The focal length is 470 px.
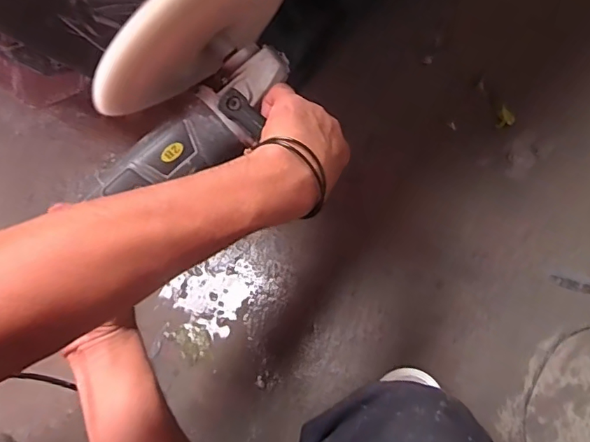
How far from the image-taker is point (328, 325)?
0.77 m

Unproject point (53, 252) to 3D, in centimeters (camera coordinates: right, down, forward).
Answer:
(-12.6, 1.6, 27.8)

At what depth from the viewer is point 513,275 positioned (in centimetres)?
72.9

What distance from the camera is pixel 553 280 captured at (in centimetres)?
71.5

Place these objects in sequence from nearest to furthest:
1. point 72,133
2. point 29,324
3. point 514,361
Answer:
point 29,324 < point 514,361 < point 72,133

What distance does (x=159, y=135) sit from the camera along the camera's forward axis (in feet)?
1.53

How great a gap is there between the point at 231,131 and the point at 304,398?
0.47 m

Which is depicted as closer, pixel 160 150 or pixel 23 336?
pixel 23 336

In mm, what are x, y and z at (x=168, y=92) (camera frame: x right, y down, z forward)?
(-126, -134, 504)

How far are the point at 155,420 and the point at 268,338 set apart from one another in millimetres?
344

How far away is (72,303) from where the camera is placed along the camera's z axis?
281 mm

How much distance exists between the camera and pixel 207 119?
1.510 ft

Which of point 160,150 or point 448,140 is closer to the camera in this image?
point 160,150

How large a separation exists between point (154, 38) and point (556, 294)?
2.208 feet

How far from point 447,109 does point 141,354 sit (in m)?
0.62

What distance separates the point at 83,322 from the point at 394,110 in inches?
26.41

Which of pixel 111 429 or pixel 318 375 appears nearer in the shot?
pixel 111 429

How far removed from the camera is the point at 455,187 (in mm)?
783

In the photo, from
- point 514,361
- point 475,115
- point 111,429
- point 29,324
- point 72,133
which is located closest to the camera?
point 29,324

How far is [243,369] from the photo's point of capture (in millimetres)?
786

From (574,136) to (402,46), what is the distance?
1.160 ft

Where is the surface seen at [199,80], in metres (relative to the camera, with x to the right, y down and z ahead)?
(-0.099, -0.154, 0.523)

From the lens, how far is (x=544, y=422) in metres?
0.67
